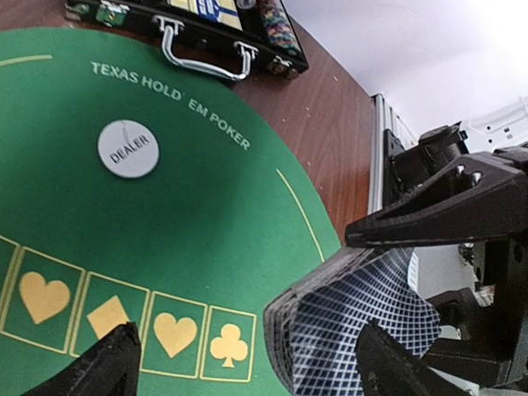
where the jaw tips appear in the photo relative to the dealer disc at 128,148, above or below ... below
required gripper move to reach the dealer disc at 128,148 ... left by 9 centimeters, then up by 2 centimeters, then forward by 14 centimeters
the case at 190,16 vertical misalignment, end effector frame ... up by 13 centimeters
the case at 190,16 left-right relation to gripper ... left
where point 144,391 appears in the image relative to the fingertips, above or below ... below
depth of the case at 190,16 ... 27 centimeters
